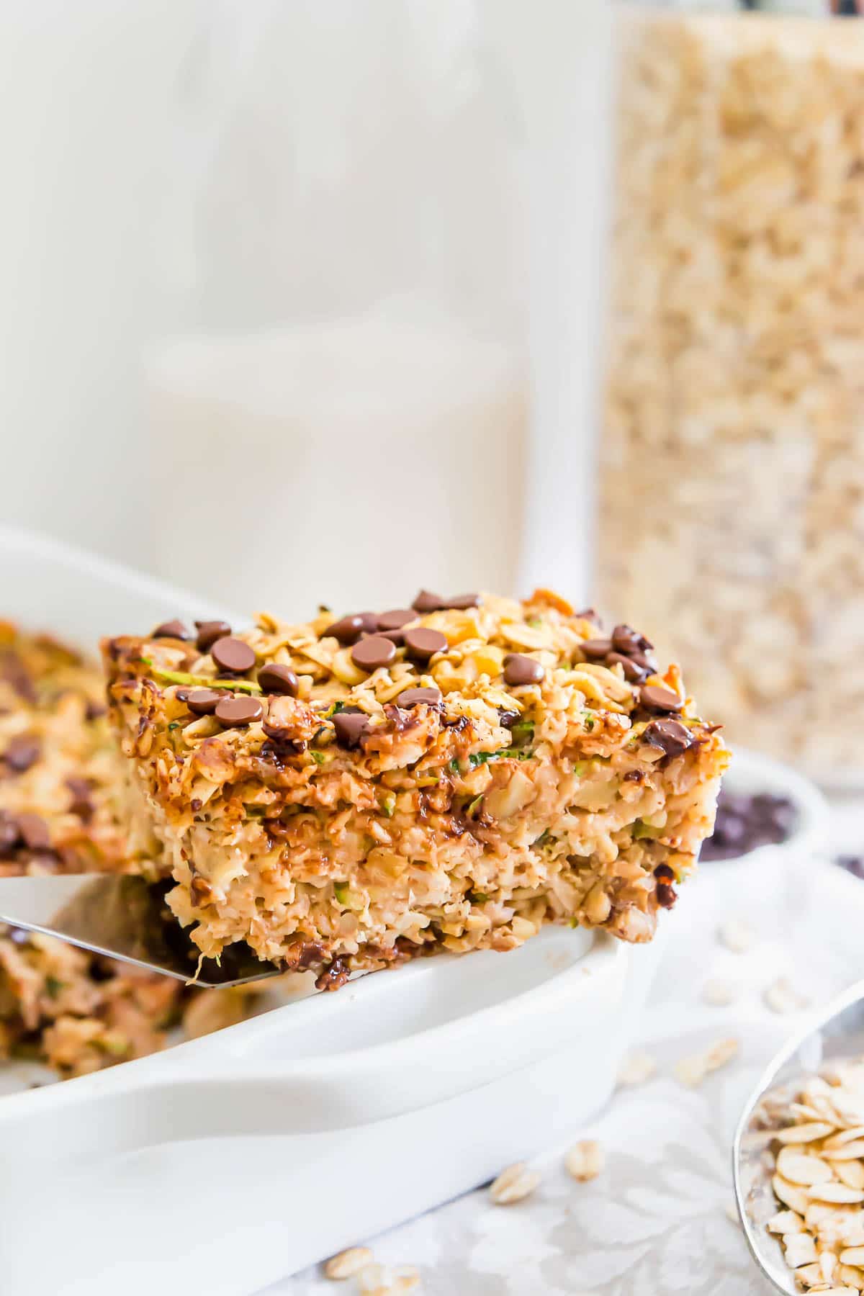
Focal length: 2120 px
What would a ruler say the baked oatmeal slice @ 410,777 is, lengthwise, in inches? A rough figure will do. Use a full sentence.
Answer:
Judging from the image, the baked oatmeal slice @ 410,777 is about 4 in long.
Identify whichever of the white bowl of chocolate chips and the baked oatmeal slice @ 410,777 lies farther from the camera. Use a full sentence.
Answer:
Between the white bowl of chocolate chips and the baked oatmeal slice @ 410,777, the one lying at greater depth is the white bowl of chocolate chips.
